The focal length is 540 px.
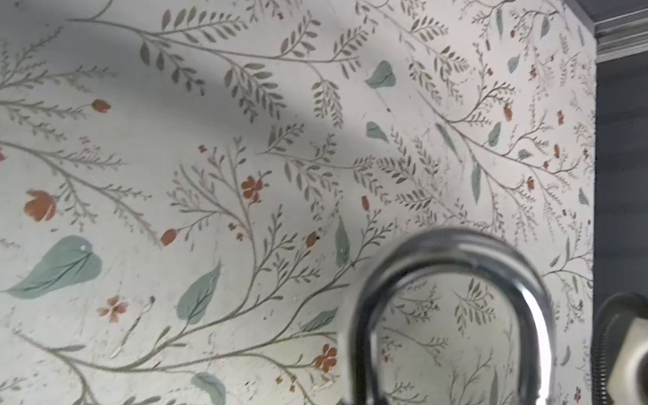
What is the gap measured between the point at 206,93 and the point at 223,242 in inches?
2.84

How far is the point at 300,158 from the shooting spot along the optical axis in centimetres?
33.3

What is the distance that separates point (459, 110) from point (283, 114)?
178 mm

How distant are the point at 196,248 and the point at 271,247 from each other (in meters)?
0.043

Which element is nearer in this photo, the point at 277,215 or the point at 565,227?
the point at 277,215

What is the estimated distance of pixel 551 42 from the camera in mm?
564

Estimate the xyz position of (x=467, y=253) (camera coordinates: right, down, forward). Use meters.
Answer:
(0.021, 0.007, 0.077)

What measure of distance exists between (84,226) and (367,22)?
217 mm

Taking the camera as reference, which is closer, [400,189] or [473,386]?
[400,189]

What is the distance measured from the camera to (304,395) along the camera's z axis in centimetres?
32.2

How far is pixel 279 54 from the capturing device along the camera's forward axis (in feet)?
1.079

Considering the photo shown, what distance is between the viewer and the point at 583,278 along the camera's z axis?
580 millimetres

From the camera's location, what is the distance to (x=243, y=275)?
0.995 ft

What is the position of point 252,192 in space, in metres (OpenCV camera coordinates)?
(-0.035, -0.005, 0.311)

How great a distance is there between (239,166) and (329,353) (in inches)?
4.67

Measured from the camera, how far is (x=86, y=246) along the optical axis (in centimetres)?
25.8

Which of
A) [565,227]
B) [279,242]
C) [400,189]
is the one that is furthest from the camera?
[565,227]

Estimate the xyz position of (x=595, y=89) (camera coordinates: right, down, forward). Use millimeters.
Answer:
(350, -138, 638)

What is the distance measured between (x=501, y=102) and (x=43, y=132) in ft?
1.207

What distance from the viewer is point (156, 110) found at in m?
0.281

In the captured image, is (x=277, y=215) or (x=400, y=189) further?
(x=400, y=189)

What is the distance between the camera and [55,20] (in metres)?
0.257

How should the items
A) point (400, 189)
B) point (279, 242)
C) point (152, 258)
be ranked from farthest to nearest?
point (400, 189) > point (279, 242) > point (152, 258)
